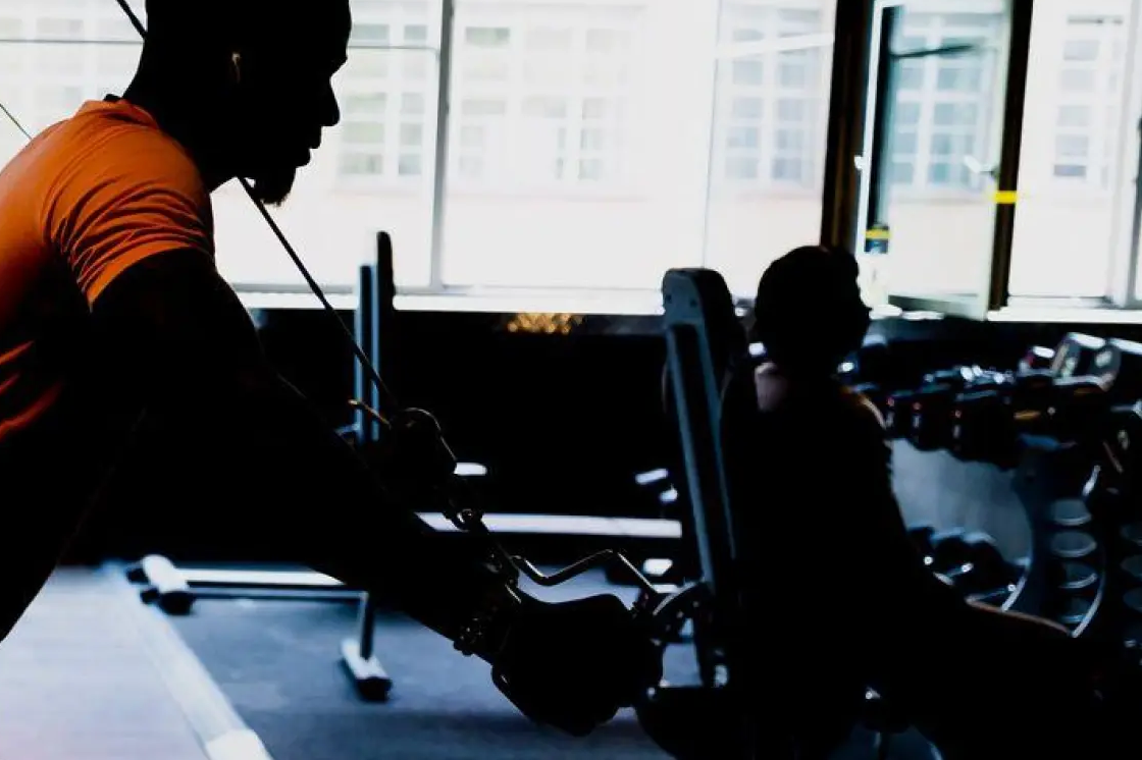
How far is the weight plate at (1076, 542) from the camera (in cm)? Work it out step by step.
Endpoints: (1049, 543), (1097, 545)
Actual span ≈ 14.2 cm
Apparent span = √((1097 - 1049)² + (545 - 543)²) = 48 px
Focal length ≈ 1630 px
Depth = focal length · actual span / apparent span = 1630 · 14.2 / 48 = 482.2 cm
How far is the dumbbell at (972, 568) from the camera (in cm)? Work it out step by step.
Endpoints: (933, 536), (1004, 594)
Actual span ≈ 22.5 cm
Apparent span = √((1004 - 933)² + (594 - 536)²) = 92 px
Depth = focal length · actual span / apparent span = 1630 · 22.5 / 92 = 398.6 cm
